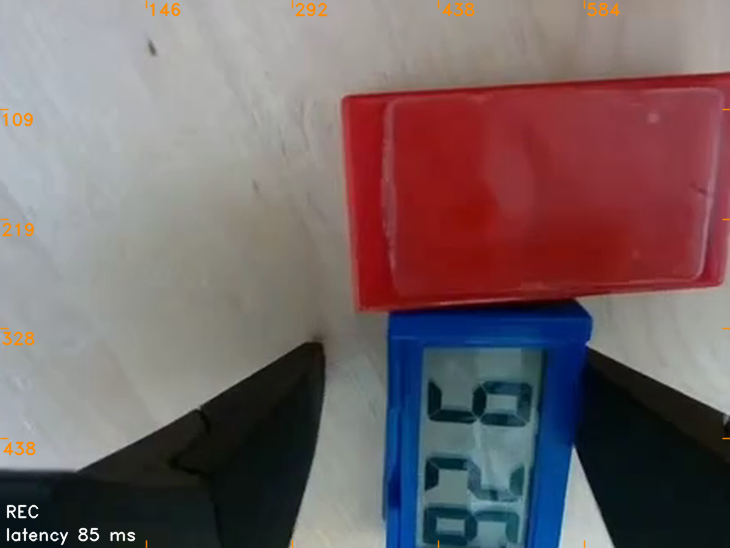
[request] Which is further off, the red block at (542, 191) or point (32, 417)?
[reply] Point (32, 417)
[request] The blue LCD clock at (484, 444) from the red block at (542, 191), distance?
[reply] 45 millimeters
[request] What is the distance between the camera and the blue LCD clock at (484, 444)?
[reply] 94 millimeters
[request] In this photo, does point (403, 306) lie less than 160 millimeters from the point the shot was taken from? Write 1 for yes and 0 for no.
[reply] 1
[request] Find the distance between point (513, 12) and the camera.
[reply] 83 millimeters
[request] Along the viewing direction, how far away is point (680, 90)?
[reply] 73 millimeters
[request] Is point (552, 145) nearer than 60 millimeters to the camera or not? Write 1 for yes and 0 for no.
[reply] 0
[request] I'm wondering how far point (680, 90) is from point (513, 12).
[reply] 27 millimeters
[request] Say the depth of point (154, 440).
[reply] 67 millimeters
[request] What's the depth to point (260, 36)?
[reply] 84 millimeters
